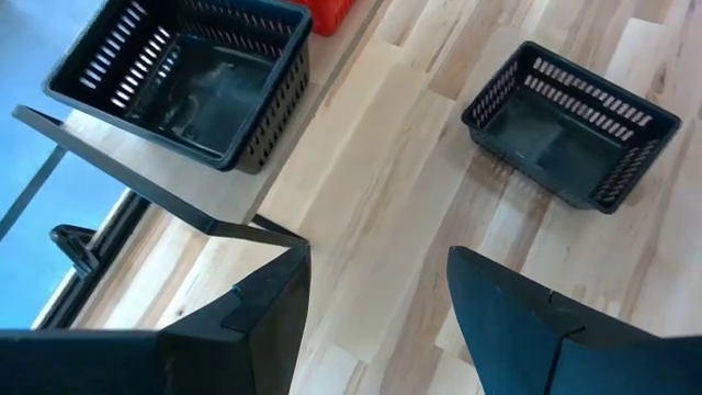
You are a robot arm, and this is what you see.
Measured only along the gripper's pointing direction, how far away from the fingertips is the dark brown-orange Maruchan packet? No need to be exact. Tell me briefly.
No dark brown-orange Maruchan packet in view, so I can't say.

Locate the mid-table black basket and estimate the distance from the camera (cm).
(572, 121), 38 cm

